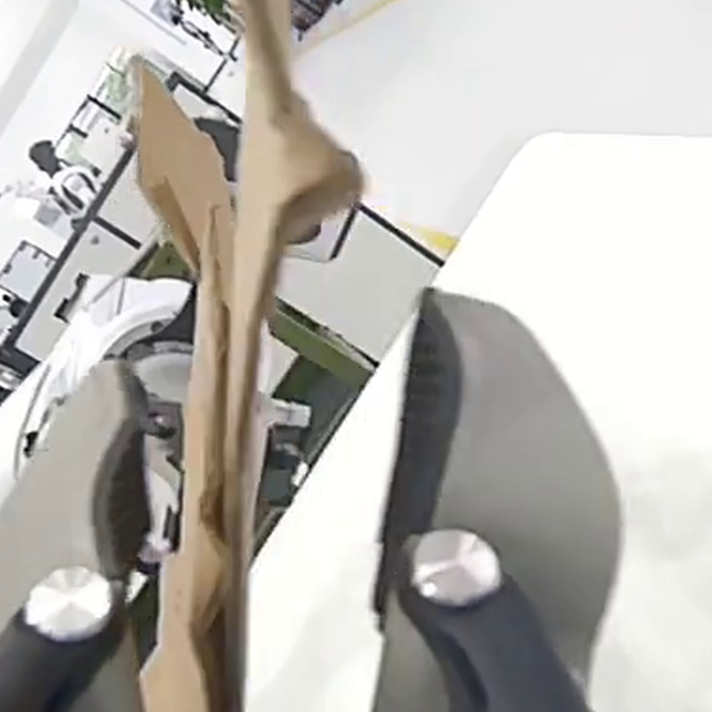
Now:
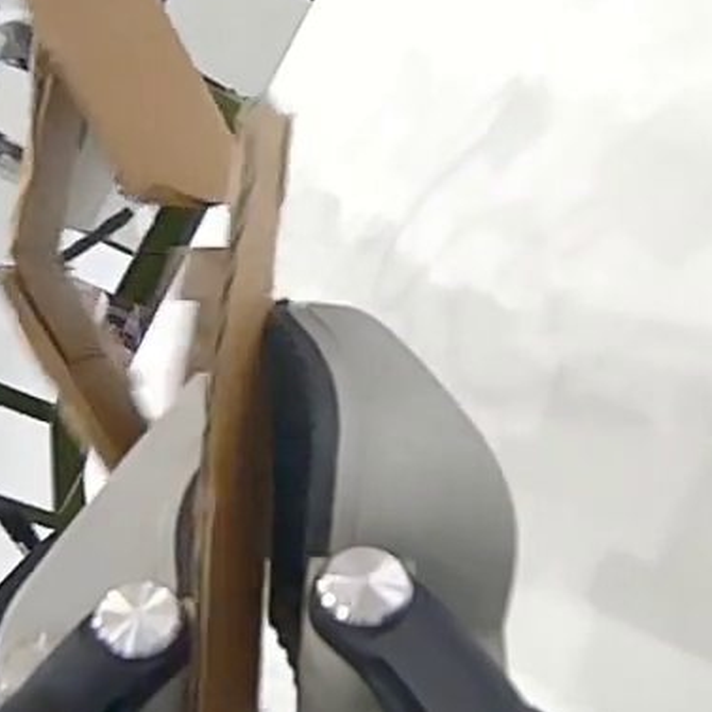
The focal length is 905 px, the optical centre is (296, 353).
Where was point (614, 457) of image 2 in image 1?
out of view
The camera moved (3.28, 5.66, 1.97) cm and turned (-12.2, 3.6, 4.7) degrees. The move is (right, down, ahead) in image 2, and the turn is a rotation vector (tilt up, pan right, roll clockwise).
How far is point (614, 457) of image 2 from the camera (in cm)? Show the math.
In image 1: out of view, so can't triangulate
Depth ≈ 28.9 cm
